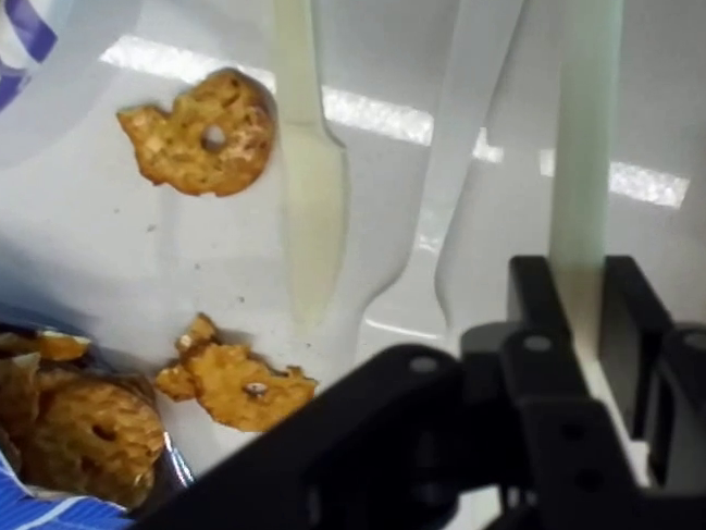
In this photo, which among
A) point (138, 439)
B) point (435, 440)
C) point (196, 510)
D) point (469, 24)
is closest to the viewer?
point (196, 510)

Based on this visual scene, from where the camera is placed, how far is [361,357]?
0.251m

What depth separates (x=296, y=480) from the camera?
9.6cm

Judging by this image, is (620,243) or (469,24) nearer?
(469,24)

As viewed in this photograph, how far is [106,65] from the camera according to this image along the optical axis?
0.717 ft

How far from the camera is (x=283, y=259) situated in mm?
240

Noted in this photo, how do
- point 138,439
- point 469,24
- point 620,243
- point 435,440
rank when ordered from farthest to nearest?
point 138,439 → point 620,243 → point 469,24 → point 435,440

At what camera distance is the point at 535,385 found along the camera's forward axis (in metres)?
0.113

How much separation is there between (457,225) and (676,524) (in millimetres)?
147

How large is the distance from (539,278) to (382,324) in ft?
0.324

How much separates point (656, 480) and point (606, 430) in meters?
0.040

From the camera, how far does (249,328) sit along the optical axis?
253 mm

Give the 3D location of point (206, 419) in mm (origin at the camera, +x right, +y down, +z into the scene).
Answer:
(-48, 51, 270)

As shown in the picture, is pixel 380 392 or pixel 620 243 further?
pixel 620 243

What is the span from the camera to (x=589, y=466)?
9.0cm

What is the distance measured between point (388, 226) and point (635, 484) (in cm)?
15.0

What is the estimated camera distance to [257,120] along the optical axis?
0.216 meters

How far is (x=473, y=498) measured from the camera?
0.908ft

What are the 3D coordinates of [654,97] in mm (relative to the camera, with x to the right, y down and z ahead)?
(80, -44, 204)

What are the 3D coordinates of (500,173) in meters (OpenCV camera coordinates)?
(0.041, -0.026, 0.219)

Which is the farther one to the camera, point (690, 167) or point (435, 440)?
point (690, 167)

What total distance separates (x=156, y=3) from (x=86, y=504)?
0.141m

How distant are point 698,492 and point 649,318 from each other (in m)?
0.045
